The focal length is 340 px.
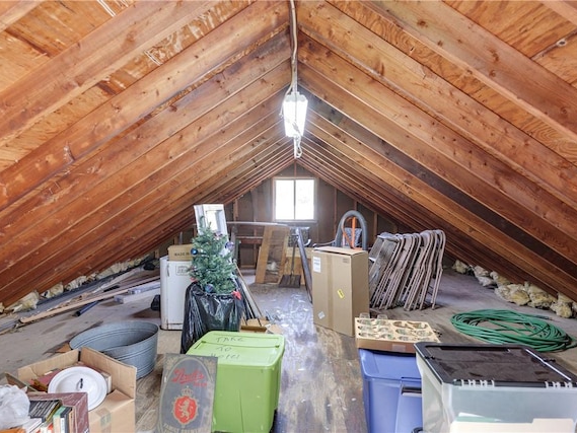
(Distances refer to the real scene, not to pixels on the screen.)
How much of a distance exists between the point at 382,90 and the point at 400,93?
13 centimetres

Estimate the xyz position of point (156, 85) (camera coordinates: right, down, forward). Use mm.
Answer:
(-749, -744, 1949)

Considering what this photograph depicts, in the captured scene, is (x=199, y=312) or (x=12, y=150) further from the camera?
(x=199, y=312)

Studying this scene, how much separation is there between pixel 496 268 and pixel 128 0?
570 cm

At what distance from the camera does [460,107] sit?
1948 mm

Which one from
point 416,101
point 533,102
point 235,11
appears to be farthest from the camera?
point 416,101

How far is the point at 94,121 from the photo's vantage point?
1.88 meters

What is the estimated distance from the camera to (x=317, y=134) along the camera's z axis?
14.4ft

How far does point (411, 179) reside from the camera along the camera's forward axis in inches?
139

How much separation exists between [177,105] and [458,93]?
1843 millimetres

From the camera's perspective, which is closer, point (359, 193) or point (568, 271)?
point (568, 271)

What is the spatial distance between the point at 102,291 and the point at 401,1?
515cm

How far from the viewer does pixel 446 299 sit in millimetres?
5005

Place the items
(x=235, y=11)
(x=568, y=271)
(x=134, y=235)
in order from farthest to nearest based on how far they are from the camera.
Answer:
(x=134, y=235)
(x=568, y=271)
(x=235, y=11)

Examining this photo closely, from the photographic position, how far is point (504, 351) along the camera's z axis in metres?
1.59

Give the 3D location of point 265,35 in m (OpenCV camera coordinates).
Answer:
(-0.14, -1.12, 2.12)

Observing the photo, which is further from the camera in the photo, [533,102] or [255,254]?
[255,254]

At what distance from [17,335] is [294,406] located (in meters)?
3.12

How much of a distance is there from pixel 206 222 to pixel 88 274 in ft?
9.85

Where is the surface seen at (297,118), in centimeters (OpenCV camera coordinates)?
(7, -70, 242)

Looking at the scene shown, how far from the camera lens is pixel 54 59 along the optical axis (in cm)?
139

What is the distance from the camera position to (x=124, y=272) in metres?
6.16

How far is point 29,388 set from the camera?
69.6 inches
